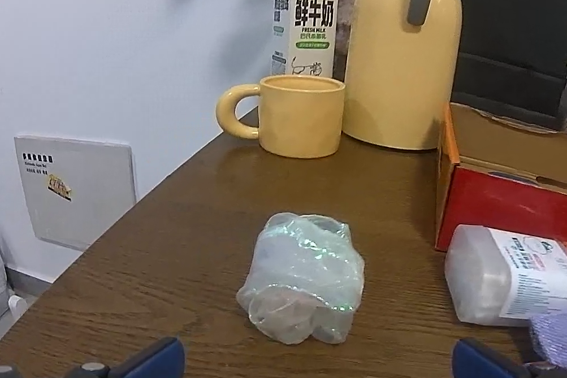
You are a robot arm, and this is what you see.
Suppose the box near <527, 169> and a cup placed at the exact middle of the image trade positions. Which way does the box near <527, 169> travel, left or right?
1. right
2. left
2.
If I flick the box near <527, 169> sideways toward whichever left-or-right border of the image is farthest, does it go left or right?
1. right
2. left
2.
